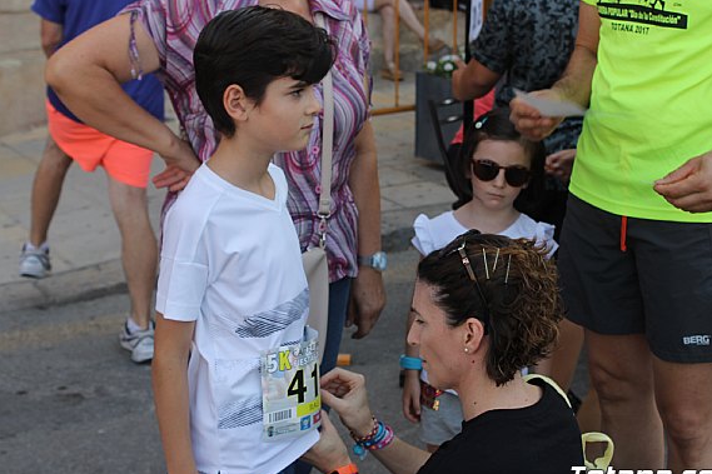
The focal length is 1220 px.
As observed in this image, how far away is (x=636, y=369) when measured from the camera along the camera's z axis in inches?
135

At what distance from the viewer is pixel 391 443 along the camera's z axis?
280cm

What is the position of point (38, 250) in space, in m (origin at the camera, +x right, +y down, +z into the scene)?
(-1.54, 0.07, 5.91)

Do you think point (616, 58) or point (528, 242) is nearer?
point (528, 242)

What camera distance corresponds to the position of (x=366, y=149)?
337 centimetres

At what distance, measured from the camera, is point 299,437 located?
105 inches

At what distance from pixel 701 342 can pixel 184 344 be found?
1393 mm

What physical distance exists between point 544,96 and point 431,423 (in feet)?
3.38

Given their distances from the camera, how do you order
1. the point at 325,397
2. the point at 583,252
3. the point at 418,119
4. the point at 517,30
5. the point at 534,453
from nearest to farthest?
the point at 534,453, the point at 325,397, the point at 583,252, the point at 517,30, the point at 418,119

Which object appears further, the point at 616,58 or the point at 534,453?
the point at 616,58

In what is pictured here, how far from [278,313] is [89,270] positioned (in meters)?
3.84

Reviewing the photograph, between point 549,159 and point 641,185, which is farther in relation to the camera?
point 549,159

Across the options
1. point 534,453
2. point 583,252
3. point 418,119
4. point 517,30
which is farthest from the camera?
point 418,119

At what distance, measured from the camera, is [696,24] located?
3005 mm

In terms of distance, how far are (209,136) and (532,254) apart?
98 centimetres

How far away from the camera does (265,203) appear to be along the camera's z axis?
2590 millimetres

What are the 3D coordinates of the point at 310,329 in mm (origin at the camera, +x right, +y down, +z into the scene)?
(-102, 210, 2780)

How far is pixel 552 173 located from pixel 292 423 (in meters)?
1.61

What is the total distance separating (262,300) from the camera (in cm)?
255

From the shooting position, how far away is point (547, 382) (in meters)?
2.55

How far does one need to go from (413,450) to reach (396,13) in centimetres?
677

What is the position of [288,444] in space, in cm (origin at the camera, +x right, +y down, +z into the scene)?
(-15, 45, 264)

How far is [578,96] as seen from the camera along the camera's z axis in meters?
3.39
